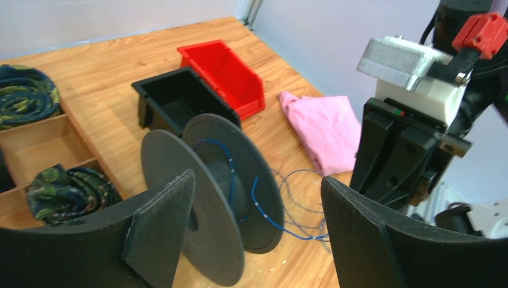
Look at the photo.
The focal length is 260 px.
1. Which lateral direction increases the gripper's distance from the patterned cloth at [29, 90]?
Right
2. From the wrist camera's view, toward which side should the spool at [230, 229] be moved to get in line with the gripper?
Right
3. In comparison to the wooden tray at [47, 143], how is the spool placed relative to the camera: farther or closer?
Closer
4. How does the spool compare with the patterned cloth at [29, 90] in distance from the camera? Answer closer or farther.
Closer
5. left or right: which way does the spool go to reach the wooden tray at [47, 143]?
Left
6. As seen in the frame, should the spool be carried up or down to reach the wooden tray at [47, 143]?
Up
